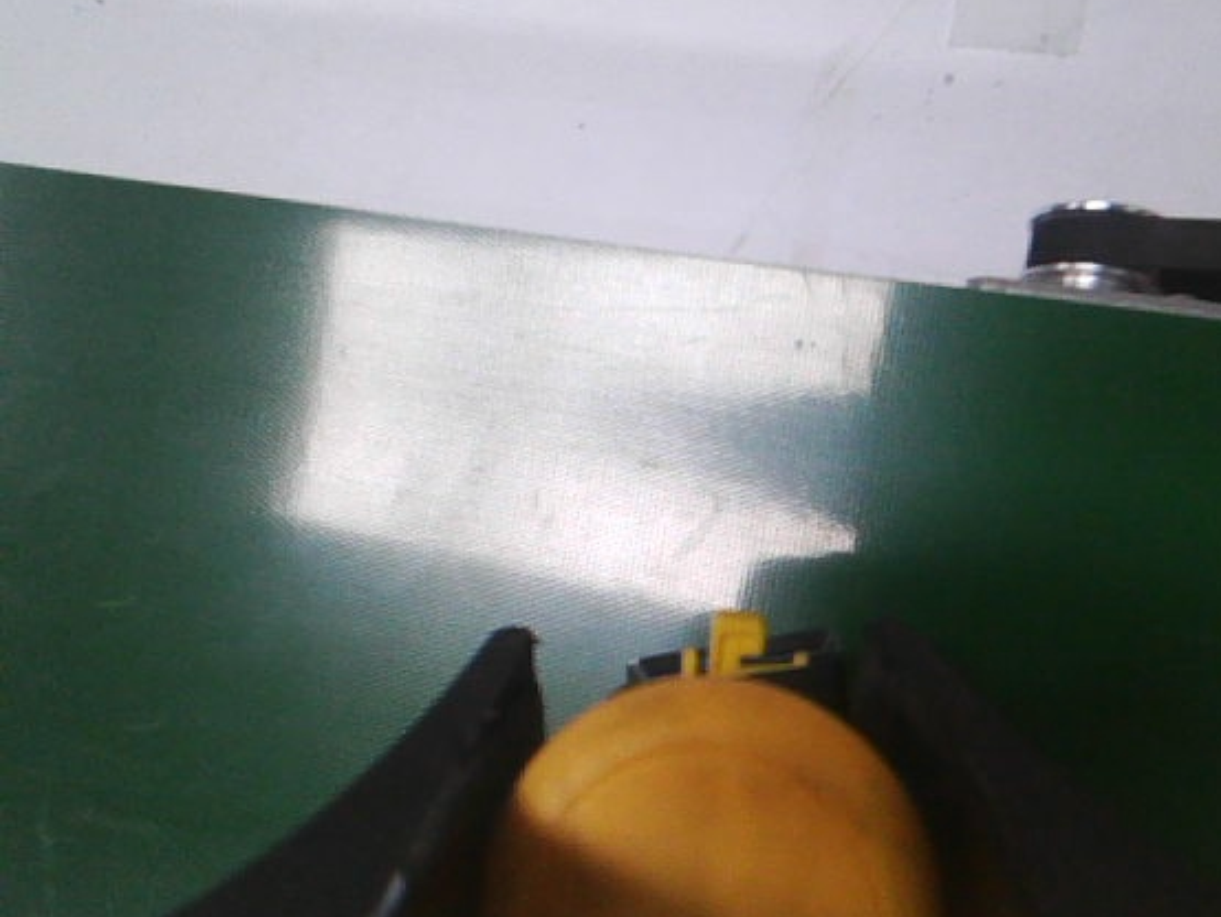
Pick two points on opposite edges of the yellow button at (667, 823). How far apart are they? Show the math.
Actual size ≈ 3.5 cm
Edge pixels: (508, 823), (922, 823)
Apparent size = 922 − 508 = 414 px
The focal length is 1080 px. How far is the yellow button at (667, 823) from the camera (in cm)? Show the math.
Distance = focal length × actual size / apparent size = 1080 × 3.5 / 414 = 9.1 cm
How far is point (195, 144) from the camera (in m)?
0.30
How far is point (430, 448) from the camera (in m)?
0.20
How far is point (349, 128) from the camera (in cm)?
29.1
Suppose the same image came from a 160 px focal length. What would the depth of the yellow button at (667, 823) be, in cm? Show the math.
Distance = focal length × actual size / apparent size = 160 × 3.5 / 414 = 1.4 cm
